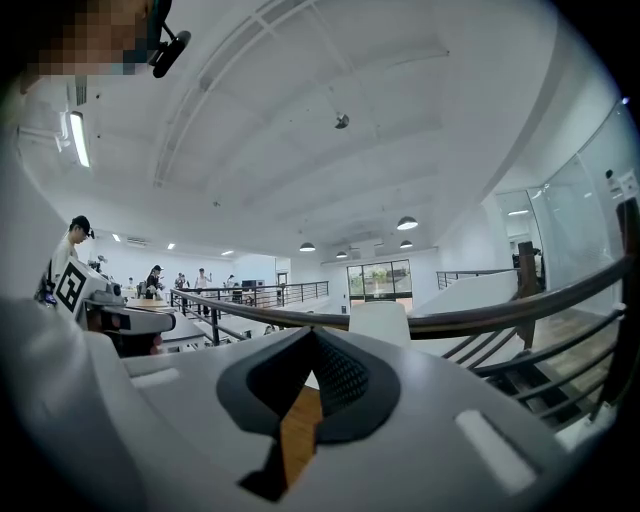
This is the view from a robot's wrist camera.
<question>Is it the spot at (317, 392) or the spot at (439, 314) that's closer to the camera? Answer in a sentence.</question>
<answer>Comparing the spot at (317, 392) and the spot at (439, 314), the smaller distance from the camera belongs to the spot at (439, 314).</answer>
